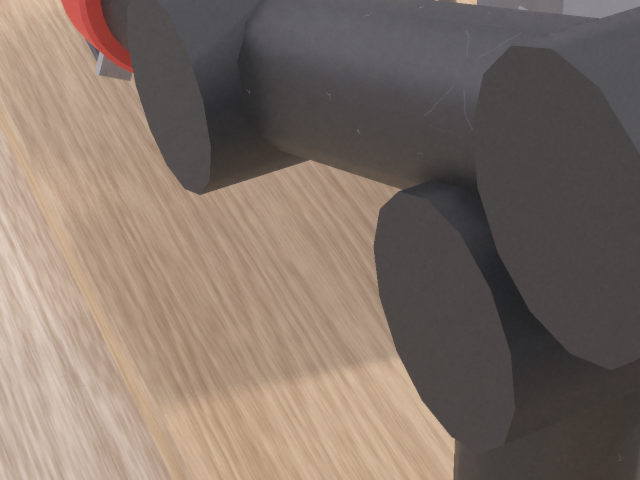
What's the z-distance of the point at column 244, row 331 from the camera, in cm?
75 cm.
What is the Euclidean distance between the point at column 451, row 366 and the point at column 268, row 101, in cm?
13 cm.
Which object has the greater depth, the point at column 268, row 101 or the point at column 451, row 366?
The point at column 268, row 101.
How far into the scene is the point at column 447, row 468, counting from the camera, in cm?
68 cm.
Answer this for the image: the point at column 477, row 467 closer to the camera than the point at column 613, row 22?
No.
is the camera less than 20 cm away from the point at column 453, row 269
No.
